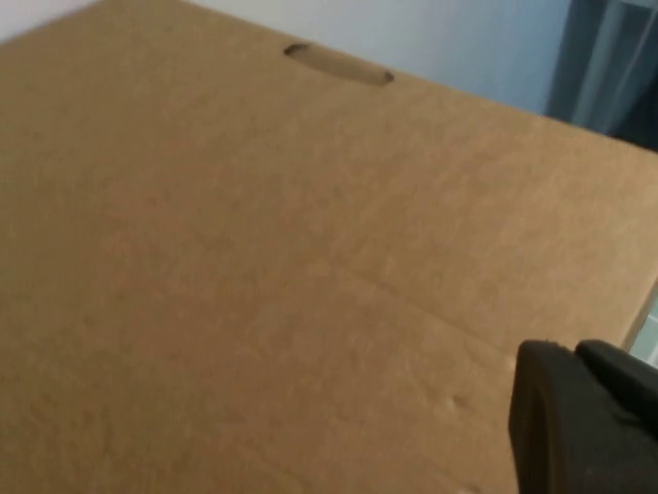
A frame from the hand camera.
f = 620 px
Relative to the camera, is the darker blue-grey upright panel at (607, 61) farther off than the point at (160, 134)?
yes
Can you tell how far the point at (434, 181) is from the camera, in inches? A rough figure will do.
Around 11 inches.
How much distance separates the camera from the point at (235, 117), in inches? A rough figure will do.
About 12 inches.
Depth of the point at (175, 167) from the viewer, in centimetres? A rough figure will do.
Roughly 28 centimetres from the viewpoint.
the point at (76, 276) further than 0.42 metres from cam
no
